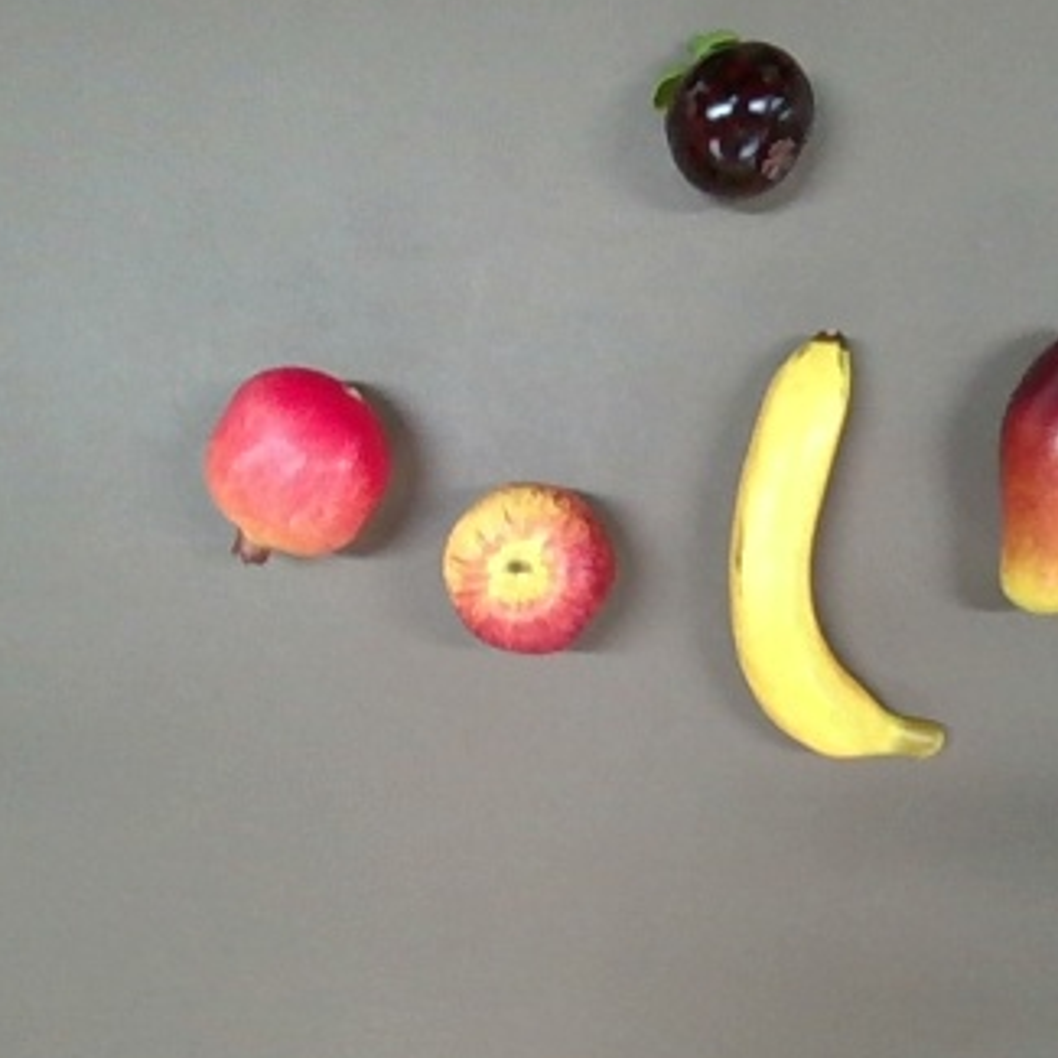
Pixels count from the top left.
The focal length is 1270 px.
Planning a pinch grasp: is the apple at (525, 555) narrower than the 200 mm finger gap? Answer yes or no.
yes

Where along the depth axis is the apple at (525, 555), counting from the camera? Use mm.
526

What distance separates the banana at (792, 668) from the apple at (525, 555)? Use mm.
127

